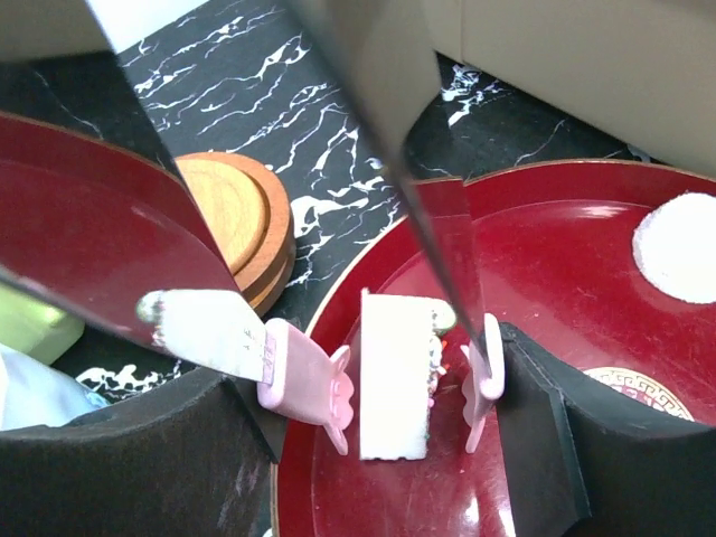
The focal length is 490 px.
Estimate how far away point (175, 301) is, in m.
0.071
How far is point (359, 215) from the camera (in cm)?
29.8
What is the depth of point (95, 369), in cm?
25.5
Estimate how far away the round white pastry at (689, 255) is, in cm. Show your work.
Real size ≈ 5.5 cm
Edges: (676, 298), (709, 196)
Size in the image = √((709 − 676)² + (298 − 196)²) = 107 px
Depth = focal length × real size / size in the image = 490 × 5.5 / 107 = 25.2 cm
